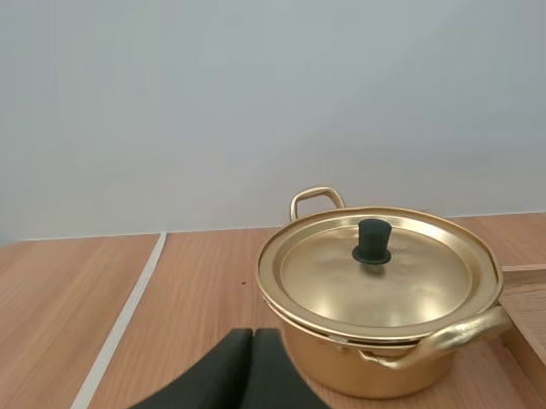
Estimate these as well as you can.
**Tell me the width of the black knob at column 372, row 242 in the real world. Tell me briefly.**
roughly 2.0 centimetres

**Could you work out the distance between the black knob at column 372, row 242 and the gold pot at column 384, row 309? Tell me briefly.**
Somewhere around 5.1 centimetres.

**How far does the camera sit from the black knob at column 372, row 242? Tell me briefly.**
27.3 centimetres.

**Roughly how long would you say the black knob at column 372, row 242 is? Tell me briefly.**
Roughly 3.3 centimetres.

